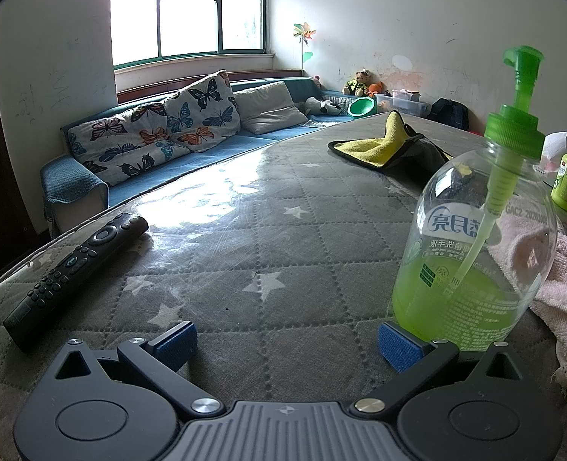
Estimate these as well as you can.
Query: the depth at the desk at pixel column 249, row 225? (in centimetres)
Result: 26.1
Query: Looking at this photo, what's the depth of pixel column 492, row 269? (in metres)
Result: 0.100
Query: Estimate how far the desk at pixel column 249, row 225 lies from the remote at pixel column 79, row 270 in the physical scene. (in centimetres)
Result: 15.8
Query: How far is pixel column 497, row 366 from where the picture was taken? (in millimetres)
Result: 69
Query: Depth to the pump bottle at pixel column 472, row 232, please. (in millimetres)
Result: 104
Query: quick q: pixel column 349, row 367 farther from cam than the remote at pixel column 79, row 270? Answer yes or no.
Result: no
